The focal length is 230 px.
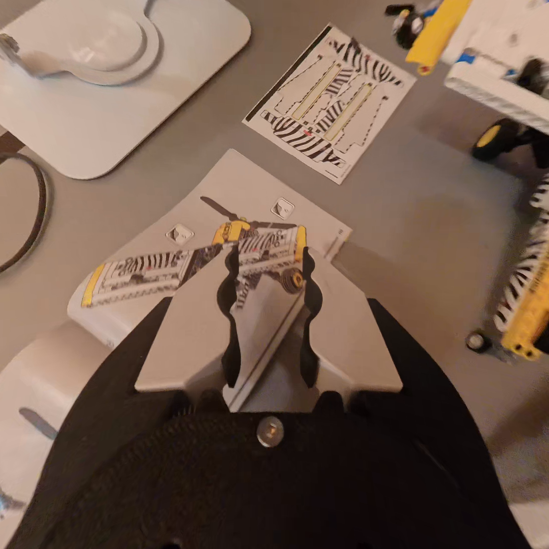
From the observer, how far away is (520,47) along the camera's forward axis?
0.382ft

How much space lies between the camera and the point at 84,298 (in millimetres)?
145

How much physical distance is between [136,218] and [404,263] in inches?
8.70

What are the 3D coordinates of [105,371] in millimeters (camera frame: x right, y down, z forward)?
(-48, 28, 66)

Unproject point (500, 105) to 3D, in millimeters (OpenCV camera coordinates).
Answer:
(121, -90, 123)

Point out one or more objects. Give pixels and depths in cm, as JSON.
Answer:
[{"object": "sticker sheet", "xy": [329, 101], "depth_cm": 21.6}, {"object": "open instruction booklet", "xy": [261, 214], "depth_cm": 19.0}]

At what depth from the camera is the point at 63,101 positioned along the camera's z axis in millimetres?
196

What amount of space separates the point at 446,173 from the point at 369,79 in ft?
0.385

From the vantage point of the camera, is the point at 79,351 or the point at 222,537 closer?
the point at 222,537

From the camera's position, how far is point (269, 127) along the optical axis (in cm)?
20.7

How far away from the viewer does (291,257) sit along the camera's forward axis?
0.184 metres

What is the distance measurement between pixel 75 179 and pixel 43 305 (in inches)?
4.03

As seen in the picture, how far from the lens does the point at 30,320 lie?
16.6cm

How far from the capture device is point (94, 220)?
0.183m

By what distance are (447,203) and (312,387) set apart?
195mm

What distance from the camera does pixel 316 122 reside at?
211 millimetres

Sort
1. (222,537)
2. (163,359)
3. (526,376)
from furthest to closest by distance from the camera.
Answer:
1. (526,376)
2. (163,359)
3. (222,537)

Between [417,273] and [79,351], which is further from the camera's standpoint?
[417,273]
